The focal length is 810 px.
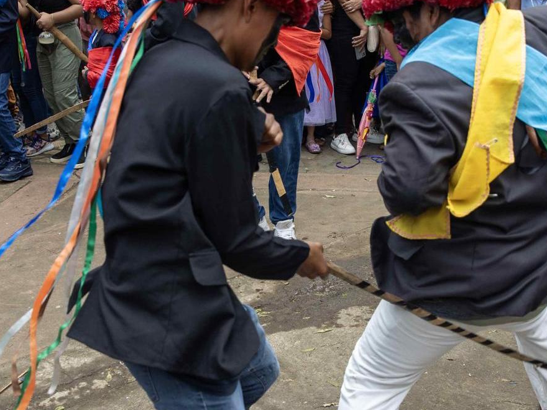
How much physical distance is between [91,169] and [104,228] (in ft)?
0.50

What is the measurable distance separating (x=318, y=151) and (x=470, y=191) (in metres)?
5.02

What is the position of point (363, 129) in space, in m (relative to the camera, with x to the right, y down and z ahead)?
(0.40, -0.34, 3.59)

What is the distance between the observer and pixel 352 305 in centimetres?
439

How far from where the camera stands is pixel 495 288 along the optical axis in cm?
241

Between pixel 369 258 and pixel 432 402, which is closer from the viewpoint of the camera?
pixel 432 402

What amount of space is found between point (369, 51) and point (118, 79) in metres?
5.48

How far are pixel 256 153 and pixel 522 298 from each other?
3.15 ft

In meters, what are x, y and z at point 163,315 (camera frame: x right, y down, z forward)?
(-0.27, 0.27, 2.02)

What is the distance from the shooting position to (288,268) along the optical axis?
2144 millimetres

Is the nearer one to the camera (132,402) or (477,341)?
(477,341)

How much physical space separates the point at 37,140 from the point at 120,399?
4700 mm

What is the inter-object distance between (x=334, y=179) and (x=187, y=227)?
15.4 ft

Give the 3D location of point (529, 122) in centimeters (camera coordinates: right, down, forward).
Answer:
(77, -25, 238)

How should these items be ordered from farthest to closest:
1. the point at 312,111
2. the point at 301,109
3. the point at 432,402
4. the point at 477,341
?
the point at 312,111 → the point at 301,109 → the point at 432,402 → the point at 477,341

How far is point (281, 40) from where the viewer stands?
4350mm

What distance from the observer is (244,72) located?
236 cm

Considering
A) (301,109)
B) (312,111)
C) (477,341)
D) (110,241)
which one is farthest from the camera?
(312,111)

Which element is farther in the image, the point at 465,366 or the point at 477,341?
the point at 465,366

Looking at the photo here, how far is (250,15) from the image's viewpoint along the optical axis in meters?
2.07

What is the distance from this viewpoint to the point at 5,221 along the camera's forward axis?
588cm

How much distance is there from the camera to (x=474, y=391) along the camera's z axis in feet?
11.6

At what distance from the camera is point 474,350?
12.7ft
